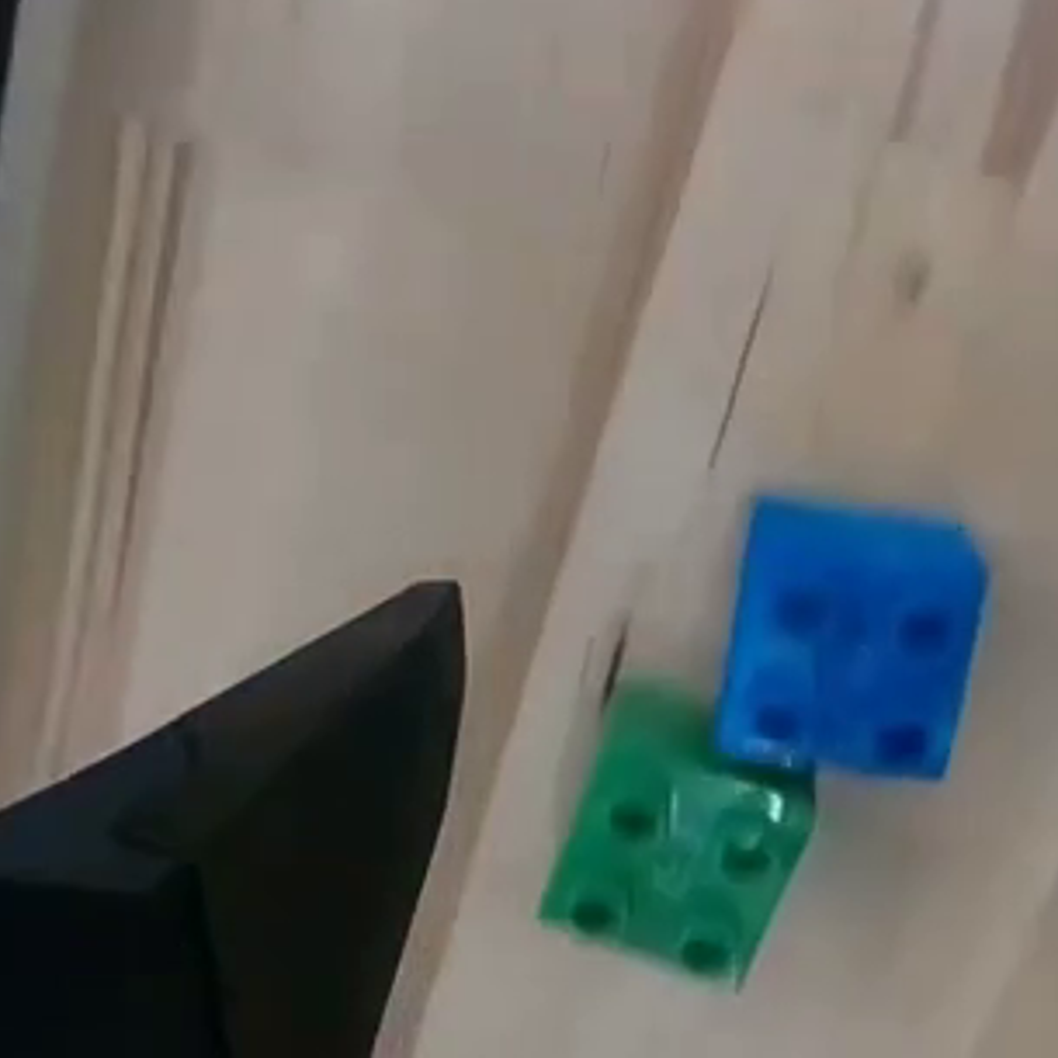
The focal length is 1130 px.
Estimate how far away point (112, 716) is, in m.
0.182
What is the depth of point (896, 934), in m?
0.179
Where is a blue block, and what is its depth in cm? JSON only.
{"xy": [862, 594], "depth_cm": 14.2}
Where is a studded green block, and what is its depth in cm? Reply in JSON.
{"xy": [692, 827], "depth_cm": 15.2}
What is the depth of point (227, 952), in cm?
6.2
